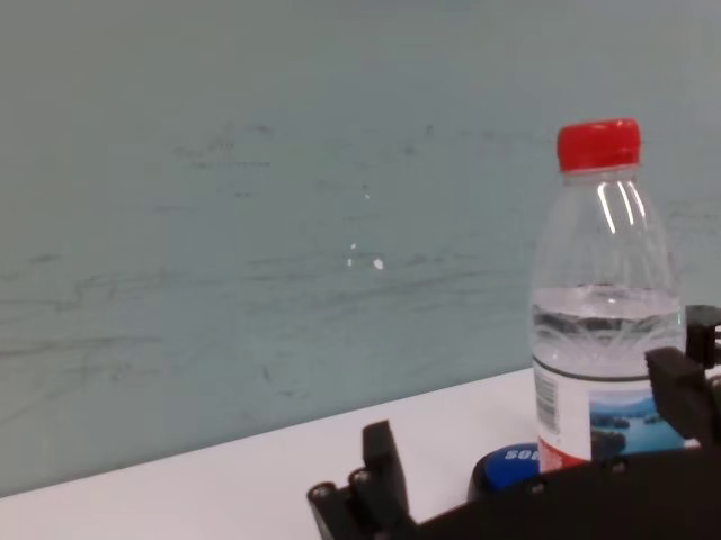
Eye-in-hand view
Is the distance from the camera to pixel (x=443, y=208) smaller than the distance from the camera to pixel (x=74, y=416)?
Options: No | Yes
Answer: No
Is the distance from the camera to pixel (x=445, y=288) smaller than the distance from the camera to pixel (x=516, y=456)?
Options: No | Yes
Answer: No
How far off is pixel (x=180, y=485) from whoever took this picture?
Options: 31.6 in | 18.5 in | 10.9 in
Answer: 18.5 in
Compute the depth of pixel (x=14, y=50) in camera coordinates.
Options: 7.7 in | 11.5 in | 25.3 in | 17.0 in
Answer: 17.0 in
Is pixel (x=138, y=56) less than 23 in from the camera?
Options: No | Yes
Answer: Yes
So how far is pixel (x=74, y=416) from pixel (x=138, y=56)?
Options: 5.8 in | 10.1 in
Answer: 10.1 in
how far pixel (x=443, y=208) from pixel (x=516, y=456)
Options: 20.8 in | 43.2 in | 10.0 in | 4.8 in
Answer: 10.0 in
